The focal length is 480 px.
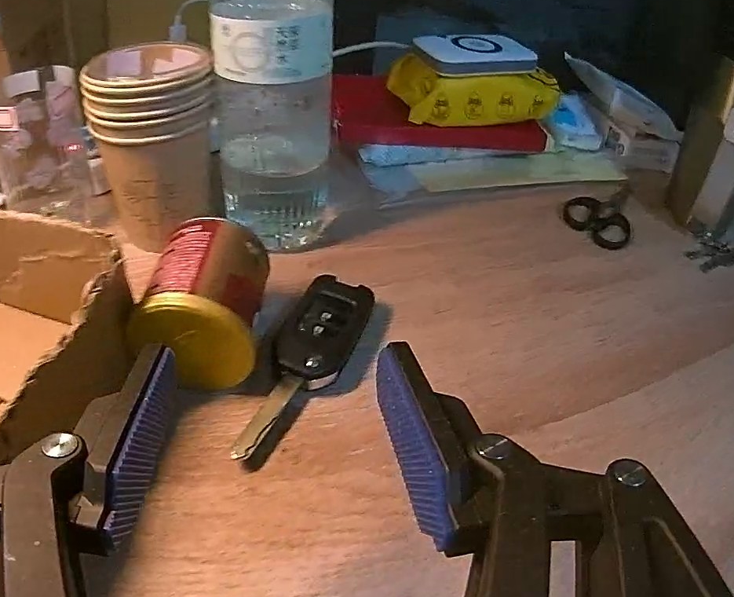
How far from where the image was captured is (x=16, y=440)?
11.5cm

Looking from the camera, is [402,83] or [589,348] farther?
[402,83]

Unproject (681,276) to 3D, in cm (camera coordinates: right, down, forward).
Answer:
(24.0, -0.6, 31.0)

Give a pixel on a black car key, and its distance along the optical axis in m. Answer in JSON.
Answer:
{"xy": [319, 333], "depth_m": 0.226}

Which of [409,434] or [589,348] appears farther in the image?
[589,348]

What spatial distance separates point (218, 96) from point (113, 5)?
0.673ft

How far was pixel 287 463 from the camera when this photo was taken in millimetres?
194

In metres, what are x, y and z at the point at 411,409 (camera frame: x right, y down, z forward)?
(0.010, 0.023, 0.099)

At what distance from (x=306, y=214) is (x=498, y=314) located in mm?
126

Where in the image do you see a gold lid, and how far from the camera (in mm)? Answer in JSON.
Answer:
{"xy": [205, 313], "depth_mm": 177}

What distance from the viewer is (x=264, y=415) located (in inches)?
7.86

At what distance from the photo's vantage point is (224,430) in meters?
0.200

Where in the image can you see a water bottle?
[272,42]

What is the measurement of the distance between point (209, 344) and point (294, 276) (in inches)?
3.73

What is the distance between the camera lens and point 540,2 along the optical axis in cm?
50.7

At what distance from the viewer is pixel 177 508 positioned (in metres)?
0.170

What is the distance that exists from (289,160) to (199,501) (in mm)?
175

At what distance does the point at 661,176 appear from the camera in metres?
0.417

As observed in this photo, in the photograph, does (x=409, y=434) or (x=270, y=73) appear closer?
(x=409, y=434)

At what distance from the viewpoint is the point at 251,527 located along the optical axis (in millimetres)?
171
